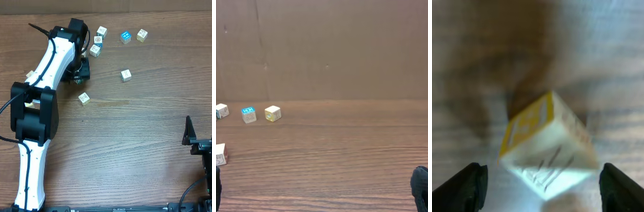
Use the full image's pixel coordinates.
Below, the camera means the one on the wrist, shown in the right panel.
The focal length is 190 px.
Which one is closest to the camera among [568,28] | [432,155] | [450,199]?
[450,199]

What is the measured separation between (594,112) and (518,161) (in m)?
0.048

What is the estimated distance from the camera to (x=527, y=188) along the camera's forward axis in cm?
12.4

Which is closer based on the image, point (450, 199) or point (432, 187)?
point (450, 199)

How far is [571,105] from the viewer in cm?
9.8

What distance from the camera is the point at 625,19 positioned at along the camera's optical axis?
81 millimetres

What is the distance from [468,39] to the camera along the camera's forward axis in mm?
86

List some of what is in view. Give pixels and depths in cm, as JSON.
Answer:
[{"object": "whitish-and-yellow tower", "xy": [548, 146], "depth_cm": 7.1}]

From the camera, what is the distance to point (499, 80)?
0.094m

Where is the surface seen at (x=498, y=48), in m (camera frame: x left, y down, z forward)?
(0.018, -0.026, 0.087)

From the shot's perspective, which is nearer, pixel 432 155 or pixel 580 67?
pixel 580 67

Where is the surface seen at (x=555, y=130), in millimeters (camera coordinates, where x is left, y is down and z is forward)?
(-6, 9, 68)

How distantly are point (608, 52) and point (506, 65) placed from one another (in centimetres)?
4.7

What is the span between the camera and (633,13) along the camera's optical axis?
0.263 ft

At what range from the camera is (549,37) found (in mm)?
85

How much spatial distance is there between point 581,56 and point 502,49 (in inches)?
1.43

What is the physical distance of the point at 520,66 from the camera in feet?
0.297
